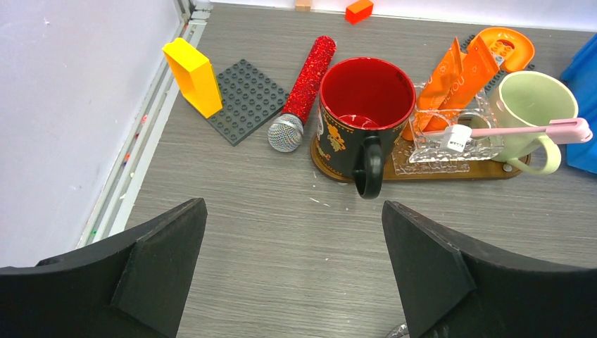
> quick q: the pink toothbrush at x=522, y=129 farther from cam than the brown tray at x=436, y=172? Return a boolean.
false
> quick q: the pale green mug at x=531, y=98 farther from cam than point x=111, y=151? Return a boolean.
false
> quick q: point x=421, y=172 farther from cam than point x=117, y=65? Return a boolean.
false
